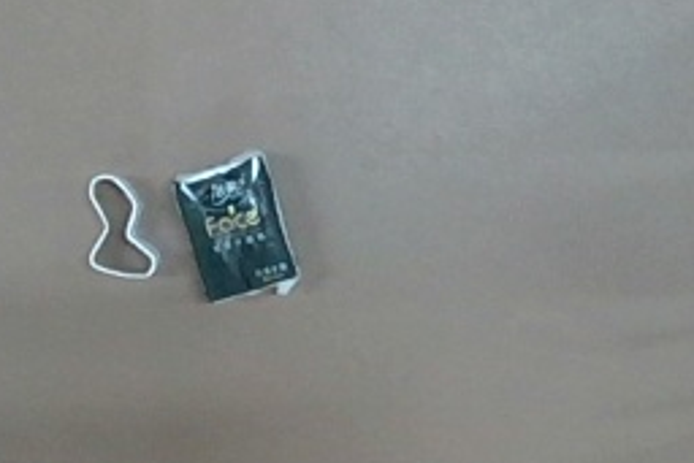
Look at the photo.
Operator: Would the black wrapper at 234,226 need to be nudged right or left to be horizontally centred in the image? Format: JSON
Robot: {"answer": "right"}
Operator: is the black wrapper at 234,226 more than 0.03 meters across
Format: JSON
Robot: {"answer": true}
